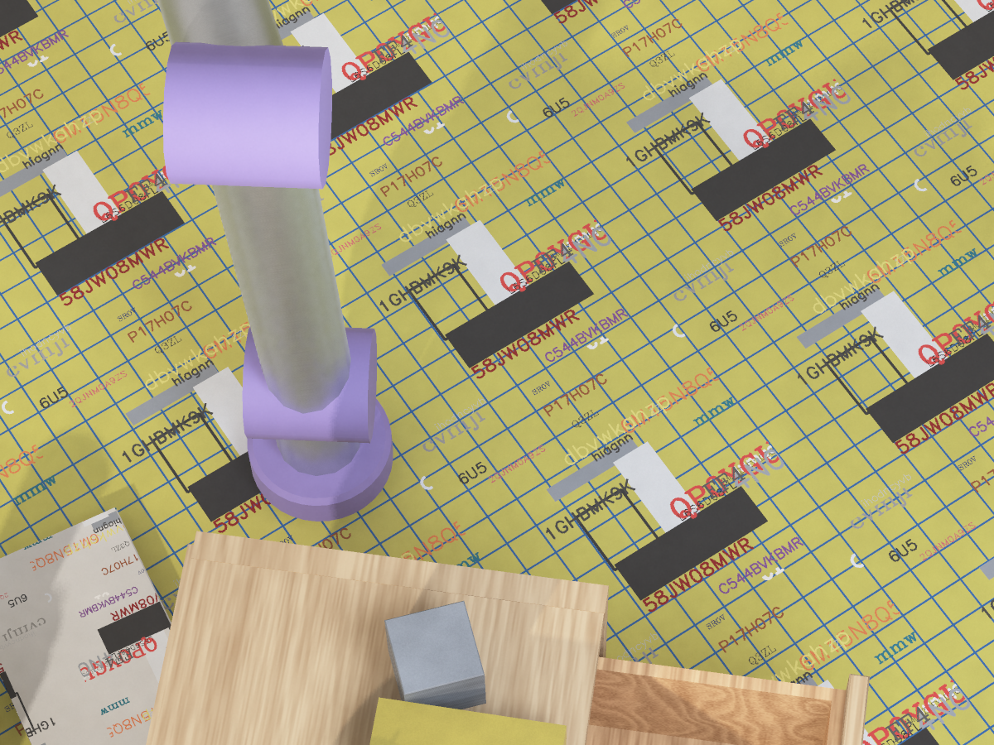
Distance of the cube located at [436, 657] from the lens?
Around 1.85 m
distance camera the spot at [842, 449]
Around 2.29 m
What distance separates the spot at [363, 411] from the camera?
Around 2.15 m
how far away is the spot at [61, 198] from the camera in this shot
Around 2.40 m
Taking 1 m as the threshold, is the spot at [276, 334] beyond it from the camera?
Yes
